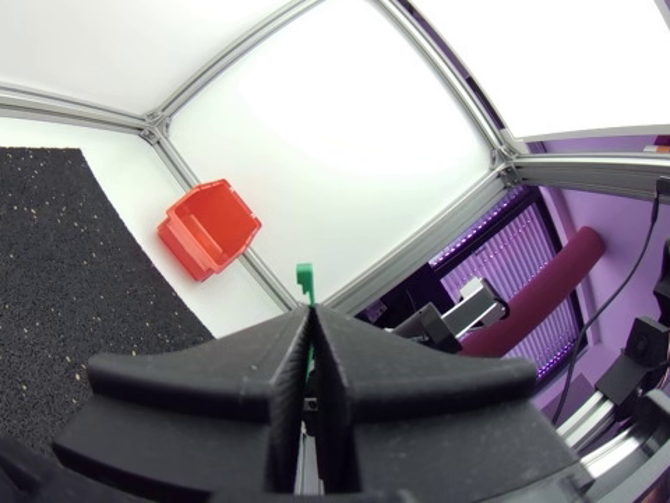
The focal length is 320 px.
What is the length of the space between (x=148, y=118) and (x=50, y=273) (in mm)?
615

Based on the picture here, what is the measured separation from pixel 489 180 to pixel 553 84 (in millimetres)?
366

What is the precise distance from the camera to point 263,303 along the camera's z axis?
0.763 metres

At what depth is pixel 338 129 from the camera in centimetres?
78.1

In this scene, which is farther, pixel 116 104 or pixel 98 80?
pixel 116 104

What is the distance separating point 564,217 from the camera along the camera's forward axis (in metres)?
2.395

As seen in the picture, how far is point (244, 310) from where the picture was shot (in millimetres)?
656

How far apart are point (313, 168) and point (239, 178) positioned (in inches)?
7.86

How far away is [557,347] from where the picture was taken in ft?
10.027

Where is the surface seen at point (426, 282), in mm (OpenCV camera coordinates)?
(622, 218, 2087)

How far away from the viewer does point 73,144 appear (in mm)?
397

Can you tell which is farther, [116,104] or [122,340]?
[116,104]

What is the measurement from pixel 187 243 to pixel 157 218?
12.4cm

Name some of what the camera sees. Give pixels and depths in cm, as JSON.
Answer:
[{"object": "red box", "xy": [210, 231], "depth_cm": 71.2}]

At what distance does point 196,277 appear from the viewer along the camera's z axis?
0.548m

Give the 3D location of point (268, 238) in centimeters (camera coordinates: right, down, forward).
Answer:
(-17.9, -3.5, 84.1)

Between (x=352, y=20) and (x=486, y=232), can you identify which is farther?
(x=486, y=232)

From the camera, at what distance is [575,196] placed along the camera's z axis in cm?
217.8
